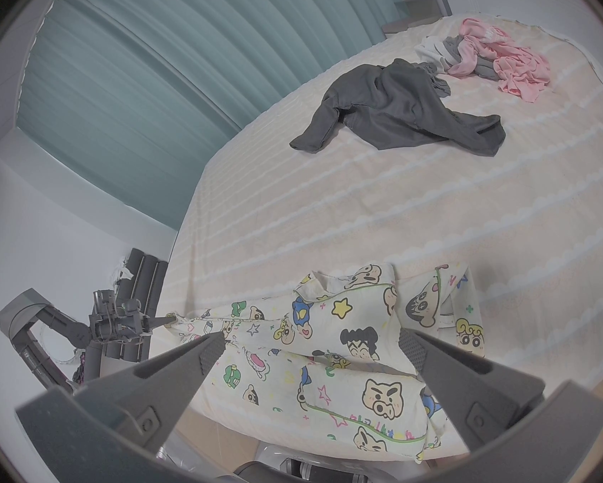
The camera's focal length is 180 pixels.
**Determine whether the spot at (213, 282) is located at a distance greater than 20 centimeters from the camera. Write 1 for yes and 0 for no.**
1

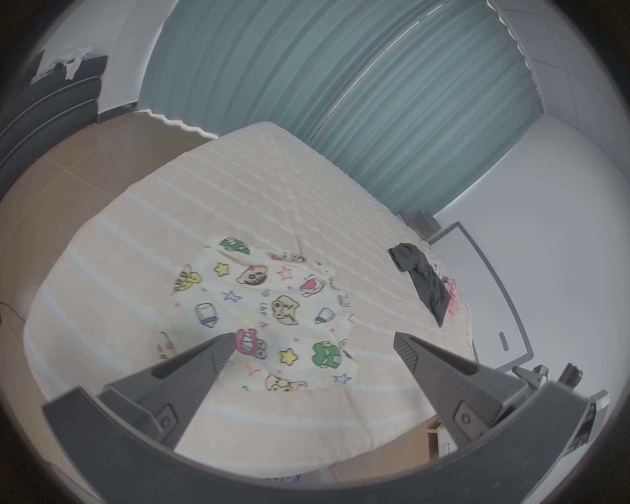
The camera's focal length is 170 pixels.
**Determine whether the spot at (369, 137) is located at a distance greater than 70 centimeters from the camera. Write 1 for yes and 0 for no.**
1

